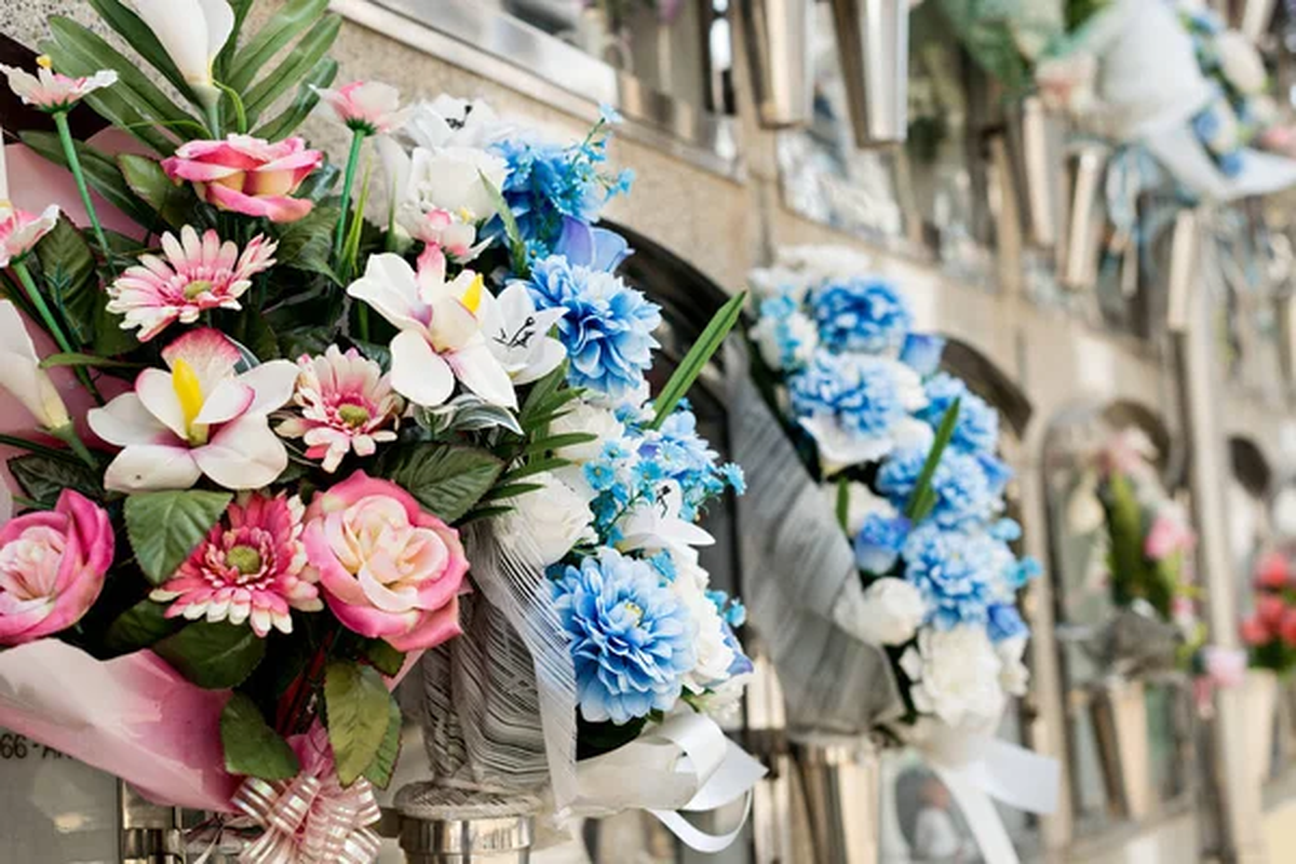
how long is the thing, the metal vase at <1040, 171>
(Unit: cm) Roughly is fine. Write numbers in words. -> Nineteen centimetres
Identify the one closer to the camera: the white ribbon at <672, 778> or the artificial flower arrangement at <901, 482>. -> The white ribbon
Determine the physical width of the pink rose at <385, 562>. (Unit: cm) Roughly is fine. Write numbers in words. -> Ten centimetres
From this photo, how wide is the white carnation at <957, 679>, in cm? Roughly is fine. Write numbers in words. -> Eight centimetres
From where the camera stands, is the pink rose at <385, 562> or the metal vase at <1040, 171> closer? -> The pink rose
